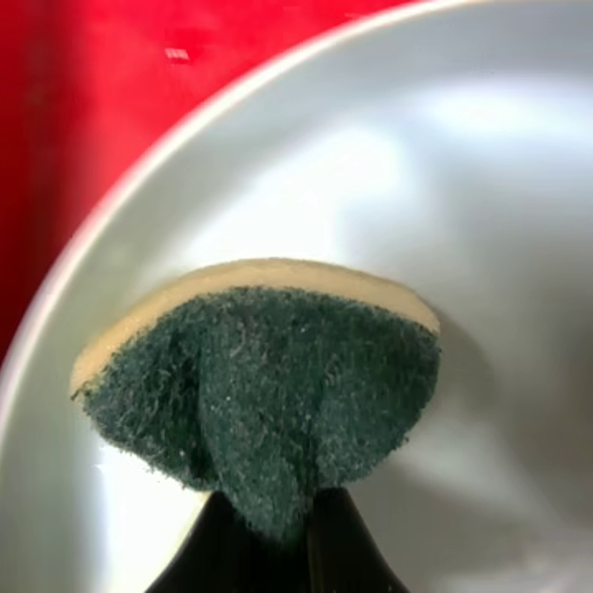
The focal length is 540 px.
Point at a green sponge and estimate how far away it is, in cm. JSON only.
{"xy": [259, 379], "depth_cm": 8.6}
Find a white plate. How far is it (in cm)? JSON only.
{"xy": [534, 155], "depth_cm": 10.2}
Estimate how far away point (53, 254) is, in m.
0.100
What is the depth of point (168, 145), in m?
0.094
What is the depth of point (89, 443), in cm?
10.0
